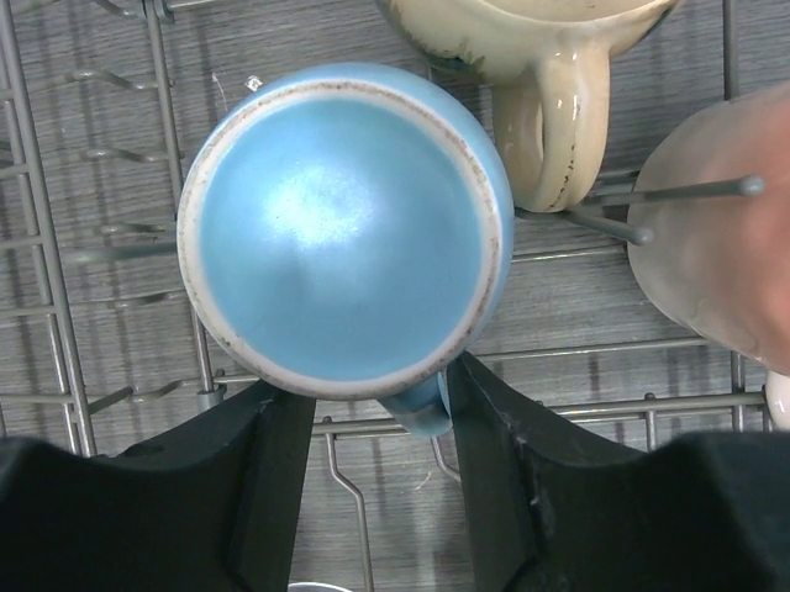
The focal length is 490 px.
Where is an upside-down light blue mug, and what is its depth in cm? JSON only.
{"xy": [346, 230], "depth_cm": 8.7}
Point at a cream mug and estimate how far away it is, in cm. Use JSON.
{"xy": [543, 49], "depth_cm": 11.5}
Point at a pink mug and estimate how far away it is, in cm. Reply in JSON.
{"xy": [716, 233], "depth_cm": 12.0}
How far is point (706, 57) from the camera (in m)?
0.207
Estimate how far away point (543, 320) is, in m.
0.226
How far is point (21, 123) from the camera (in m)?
0.157
